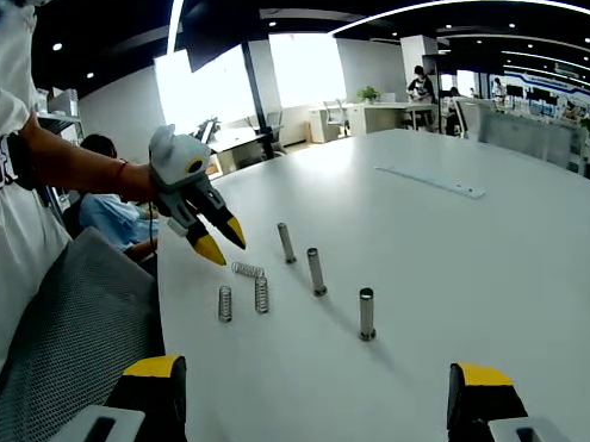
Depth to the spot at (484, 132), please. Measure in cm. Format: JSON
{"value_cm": 84.1}
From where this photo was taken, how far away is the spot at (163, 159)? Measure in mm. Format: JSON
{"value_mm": 281}
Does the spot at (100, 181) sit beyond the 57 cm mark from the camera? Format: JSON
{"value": false}
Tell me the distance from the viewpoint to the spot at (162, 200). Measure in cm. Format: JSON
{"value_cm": 30.6}
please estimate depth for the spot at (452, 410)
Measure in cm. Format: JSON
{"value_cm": 5.8}
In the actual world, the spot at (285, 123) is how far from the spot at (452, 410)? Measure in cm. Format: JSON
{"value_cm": 496.6}
